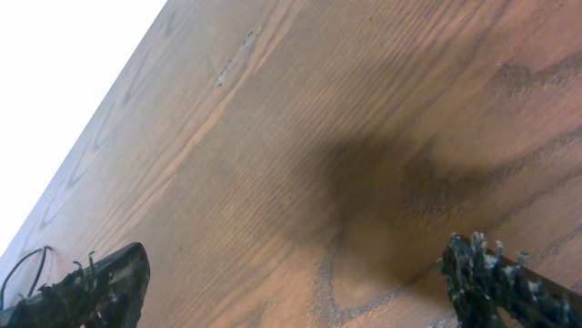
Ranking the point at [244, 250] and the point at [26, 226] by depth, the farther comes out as the point at [26, 226].
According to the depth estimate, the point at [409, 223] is 0.17 metres from the camera.
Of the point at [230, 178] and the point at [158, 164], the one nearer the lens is the point at [230, 178].
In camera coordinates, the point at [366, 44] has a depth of 0.22 metres.
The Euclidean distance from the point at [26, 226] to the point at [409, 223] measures 0.76 metres.
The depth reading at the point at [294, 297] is 0.20 metres.
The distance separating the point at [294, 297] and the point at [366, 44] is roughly 0.19 metres.
